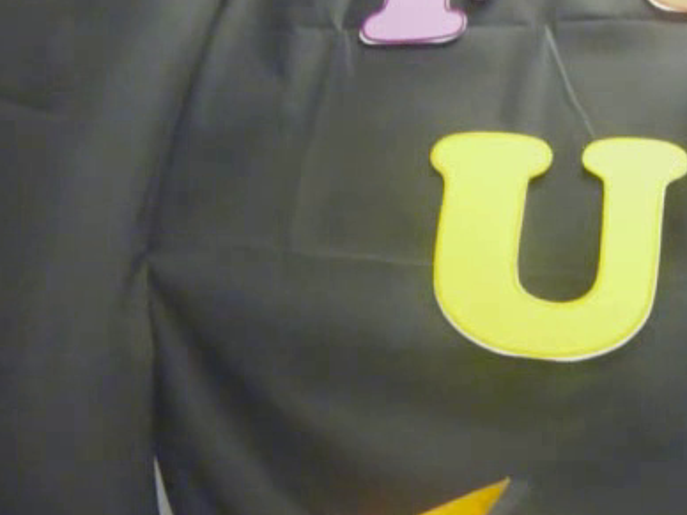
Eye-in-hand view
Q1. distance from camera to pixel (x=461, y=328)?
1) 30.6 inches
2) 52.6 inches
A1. 1) 30.6 inches

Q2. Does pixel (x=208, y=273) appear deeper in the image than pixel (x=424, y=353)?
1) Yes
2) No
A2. 1) Yes

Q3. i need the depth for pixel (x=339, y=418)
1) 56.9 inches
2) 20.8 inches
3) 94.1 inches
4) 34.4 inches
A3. 4) 34.4 inches

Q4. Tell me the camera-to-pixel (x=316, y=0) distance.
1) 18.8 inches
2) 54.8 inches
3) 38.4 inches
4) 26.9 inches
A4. 3) 38.4 inches

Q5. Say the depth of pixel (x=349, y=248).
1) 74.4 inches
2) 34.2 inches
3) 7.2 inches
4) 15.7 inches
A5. 2) 34.2 inches

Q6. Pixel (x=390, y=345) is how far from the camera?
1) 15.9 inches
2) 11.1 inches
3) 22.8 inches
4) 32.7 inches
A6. 4) 32.7 inches

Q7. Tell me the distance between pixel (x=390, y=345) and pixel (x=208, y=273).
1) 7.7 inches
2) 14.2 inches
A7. 2) 14.2 inches

